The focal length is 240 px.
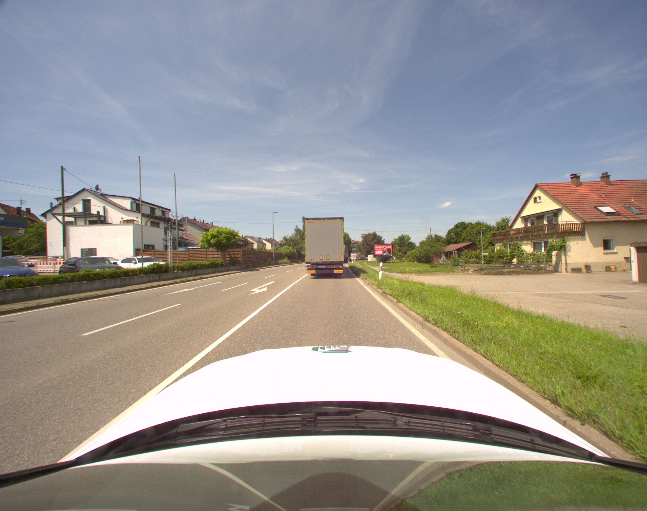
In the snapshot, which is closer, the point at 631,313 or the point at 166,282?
the point at 631,313

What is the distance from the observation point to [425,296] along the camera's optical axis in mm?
6942

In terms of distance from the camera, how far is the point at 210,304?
7725 millimetres

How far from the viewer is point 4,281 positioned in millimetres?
7987

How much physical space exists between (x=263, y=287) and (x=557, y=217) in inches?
1166

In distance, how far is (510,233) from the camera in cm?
2791

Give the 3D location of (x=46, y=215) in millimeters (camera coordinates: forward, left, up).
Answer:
(29890, 34797, 4701)

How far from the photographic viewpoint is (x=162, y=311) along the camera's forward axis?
6.80 metres

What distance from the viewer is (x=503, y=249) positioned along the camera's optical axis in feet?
89.9

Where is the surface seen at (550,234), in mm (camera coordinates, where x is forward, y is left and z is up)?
(22816, -20942, 1837)

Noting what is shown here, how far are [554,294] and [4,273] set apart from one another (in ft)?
76.9

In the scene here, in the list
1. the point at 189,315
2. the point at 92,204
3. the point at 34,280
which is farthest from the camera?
the point at 92,204

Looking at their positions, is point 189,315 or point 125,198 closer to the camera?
point 189,315

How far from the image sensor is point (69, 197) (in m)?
30.9

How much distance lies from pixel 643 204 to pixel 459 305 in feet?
104

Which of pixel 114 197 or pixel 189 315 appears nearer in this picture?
pixel 189 315

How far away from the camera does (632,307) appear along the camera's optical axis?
901cm

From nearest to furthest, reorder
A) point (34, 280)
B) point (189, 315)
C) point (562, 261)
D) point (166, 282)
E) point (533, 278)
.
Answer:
point (189, 315) < point (34, 280) < point (166, 282) < point (533, 278) < point (562, 261)

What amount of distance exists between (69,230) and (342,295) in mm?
32357

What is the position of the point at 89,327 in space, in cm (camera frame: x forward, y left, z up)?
(529, 521, -159)

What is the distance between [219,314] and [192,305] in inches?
74.2

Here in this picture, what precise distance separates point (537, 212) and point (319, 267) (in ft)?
87.8

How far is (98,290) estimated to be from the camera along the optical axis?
421 inches
